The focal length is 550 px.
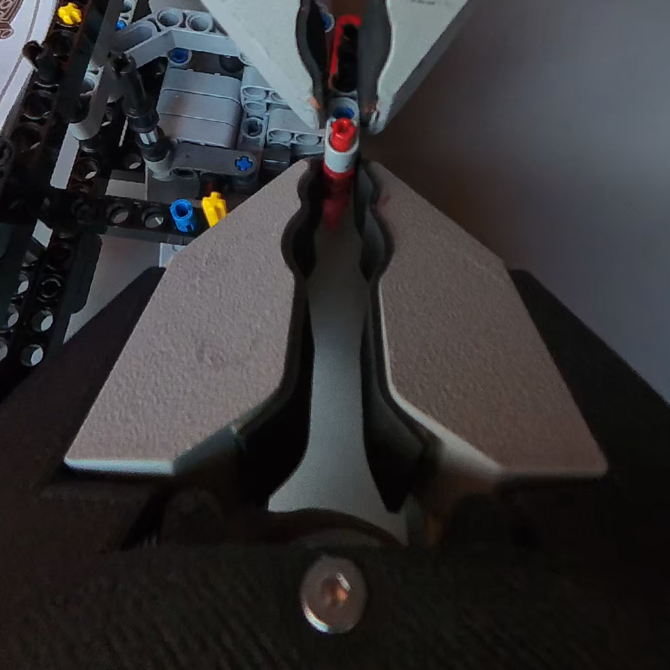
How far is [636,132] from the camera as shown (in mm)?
161

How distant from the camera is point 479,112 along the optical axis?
0.165 meters

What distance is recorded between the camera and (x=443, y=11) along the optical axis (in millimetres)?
80

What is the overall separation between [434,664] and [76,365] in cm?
5.7

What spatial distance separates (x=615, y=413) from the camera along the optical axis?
2.92 inches

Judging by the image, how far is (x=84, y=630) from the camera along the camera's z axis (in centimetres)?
5.5

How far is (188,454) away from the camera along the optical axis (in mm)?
70

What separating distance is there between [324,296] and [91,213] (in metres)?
0.067

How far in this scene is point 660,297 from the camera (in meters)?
0.156

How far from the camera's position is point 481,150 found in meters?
0.163

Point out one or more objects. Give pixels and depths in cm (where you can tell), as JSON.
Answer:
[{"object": "grey connector", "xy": [340, 145], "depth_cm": 11.1}, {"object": "pale grey table", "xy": [571, 52], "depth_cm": 16.5}, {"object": "small red pin", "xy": [337, 198], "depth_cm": 13.3}, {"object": "red beam", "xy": [346, 56]}]

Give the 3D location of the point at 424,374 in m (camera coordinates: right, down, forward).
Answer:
(0.012, 0.004, 0.079)

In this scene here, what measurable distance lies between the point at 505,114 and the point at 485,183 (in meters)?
0.025

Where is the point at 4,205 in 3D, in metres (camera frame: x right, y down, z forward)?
(-0.062, -0.025, 0.101)
